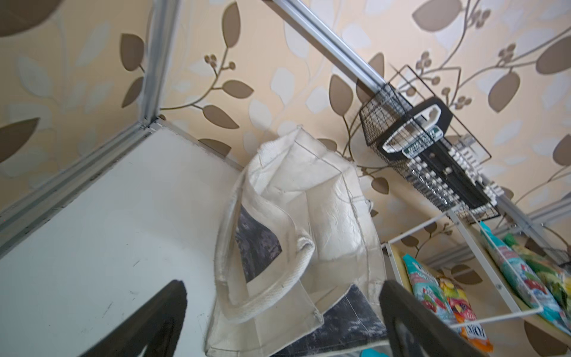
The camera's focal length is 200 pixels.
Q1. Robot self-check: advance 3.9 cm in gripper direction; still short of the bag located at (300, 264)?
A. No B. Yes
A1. B

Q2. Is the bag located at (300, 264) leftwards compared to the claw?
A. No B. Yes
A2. A

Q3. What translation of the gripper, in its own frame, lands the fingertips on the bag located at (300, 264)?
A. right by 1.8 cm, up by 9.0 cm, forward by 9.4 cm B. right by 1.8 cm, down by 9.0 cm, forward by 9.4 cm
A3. B

